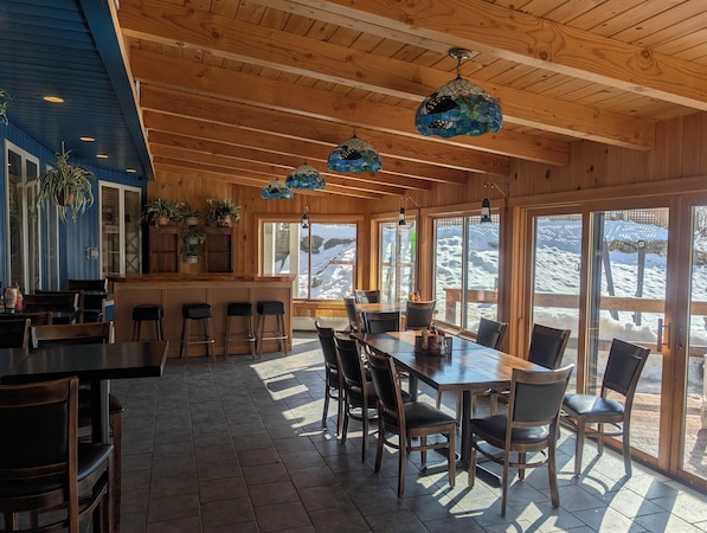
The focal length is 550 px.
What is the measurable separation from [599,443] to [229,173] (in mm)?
6823

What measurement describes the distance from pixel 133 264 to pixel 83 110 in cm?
531

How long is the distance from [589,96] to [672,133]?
69 centimetres

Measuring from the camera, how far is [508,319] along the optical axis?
5665mm

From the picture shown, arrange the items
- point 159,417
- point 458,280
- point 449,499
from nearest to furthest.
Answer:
point 449,499, point 159,417, point 458,280

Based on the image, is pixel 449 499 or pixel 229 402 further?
pixel 229 402

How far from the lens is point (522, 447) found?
322 cm

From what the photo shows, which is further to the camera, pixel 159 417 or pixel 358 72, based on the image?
pixel 159 417

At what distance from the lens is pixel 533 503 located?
132 inches

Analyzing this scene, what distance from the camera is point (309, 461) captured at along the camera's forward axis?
12.9 feet

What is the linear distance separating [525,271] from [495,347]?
1.15 m

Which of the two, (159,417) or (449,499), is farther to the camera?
(159,417)

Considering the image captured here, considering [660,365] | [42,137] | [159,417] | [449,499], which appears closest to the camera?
[449,499]

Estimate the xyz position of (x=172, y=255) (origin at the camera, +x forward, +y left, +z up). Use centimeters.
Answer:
(951, 316, 20)

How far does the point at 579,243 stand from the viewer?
16.0 feet

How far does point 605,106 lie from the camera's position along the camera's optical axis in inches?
151

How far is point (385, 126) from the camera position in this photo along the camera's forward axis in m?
4.49

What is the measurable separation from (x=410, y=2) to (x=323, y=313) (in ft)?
26.2

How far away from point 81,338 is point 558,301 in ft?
13.2

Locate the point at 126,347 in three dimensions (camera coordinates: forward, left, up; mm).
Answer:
(2777, 1160, -414)

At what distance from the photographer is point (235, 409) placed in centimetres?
514

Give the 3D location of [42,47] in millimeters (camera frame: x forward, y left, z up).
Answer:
(2912, 1663, 1166)

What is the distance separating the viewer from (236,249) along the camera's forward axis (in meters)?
9.99
